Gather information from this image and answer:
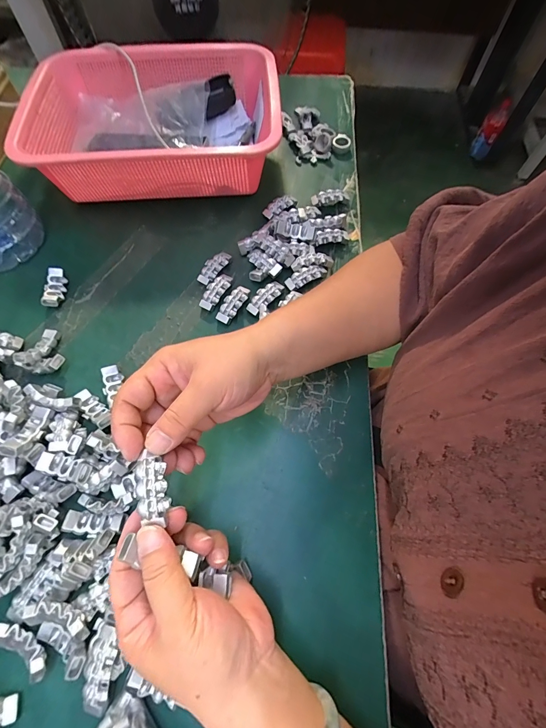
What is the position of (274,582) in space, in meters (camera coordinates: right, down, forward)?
(0.001, 0.171, 0.260)

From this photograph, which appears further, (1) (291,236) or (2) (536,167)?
(2) (536,167)

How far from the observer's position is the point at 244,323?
360 mm

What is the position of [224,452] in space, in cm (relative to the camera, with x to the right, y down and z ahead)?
(-4.4, 8.1, 30.1)

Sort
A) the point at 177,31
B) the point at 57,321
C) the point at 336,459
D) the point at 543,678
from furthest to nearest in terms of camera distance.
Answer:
the point at 177,31 > the point at 57,321 > the point at 336,459 > the point at 543,678

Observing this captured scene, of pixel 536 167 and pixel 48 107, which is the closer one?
pixel 48 107

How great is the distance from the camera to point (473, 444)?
0.188 m

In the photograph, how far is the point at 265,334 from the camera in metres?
0.242

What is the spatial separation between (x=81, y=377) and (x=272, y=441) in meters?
0.202

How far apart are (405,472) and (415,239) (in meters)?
0.195

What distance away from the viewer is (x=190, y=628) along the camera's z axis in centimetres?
17.2

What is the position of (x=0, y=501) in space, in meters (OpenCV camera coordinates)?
(-0.224, 0.113, 0.272)

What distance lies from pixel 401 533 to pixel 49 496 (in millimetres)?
274

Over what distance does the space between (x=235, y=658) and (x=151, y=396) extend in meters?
0.154

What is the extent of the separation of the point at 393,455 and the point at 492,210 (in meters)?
0.198

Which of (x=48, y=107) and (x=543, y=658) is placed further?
(x=48, y=107)

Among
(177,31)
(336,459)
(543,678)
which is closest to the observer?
(543,678)

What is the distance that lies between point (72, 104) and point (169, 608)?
1.949 ft

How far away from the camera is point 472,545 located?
18.2 cm

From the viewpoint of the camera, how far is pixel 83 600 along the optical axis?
245 mm

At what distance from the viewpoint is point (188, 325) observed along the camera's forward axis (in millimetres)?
357

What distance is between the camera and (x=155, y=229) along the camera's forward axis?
413 mm

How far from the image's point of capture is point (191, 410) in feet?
0.689
